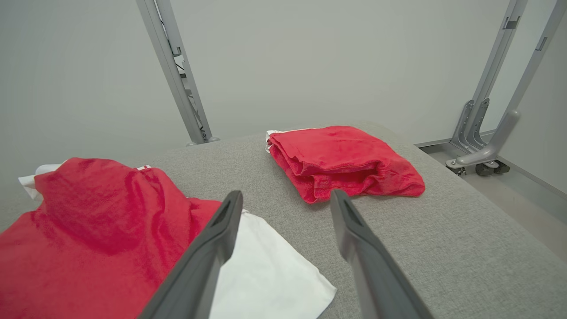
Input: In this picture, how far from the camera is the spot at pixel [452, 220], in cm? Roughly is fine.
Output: 24 cm.
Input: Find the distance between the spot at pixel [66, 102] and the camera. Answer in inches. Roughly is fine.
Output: 22 in.
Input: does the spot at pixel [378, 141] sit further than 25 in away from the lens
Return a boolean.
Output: False
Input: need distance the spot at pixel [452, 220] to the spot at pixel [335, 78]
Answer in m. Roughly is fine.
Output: 0.54 m.
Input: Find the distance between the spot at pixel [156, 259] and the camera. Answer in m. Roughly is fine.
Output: 0.19 m.
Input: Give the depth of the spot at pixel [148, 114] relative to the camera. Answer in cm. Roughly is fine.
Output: 62 cm.
